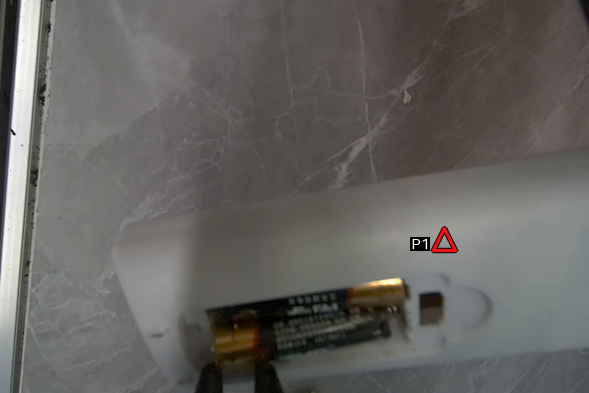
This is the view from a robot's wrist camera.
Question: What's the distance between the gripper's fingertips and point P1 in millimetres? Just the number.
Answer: 59

